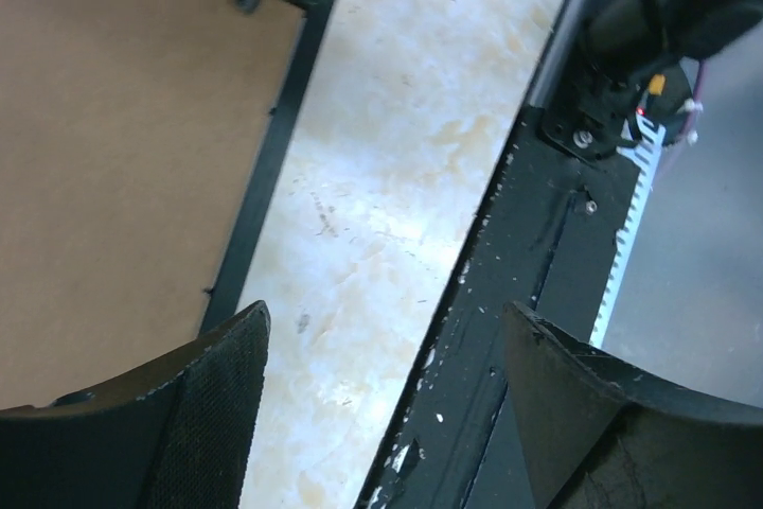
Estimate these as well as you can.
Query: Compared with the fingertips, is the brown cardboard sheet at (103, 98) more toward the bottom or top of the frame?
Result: top
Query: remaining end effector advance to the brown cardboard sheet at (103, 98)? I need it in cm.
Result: 14.9 centimetres
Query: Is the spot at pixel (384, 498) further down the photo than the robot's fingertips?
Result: yes
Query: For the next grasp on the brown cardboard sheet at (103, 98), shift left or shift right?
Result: left
